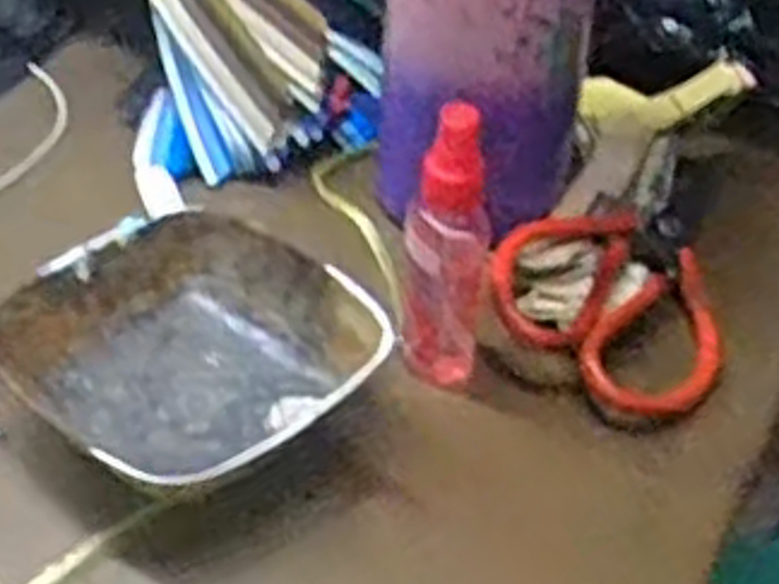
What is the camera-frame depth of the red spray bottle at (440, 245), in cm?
52.1
